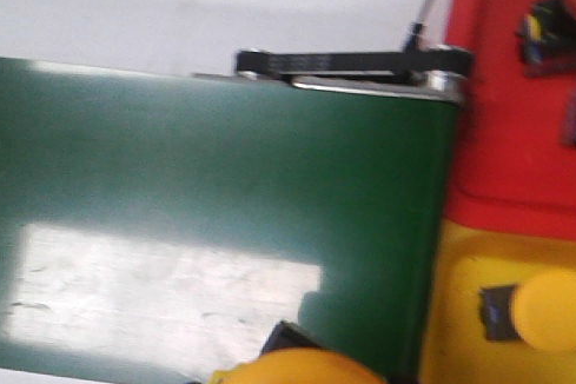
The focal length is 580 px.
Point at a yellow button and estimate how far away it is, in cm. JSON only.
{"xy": [558, 309], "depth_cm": 24.7}
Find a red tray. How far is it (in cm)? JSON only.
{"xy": [516, 183], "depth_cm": 32.5}
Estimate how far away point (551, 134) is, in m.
0.33
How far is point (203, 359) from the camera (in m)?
0.27
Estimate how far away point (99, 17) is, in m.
0.36
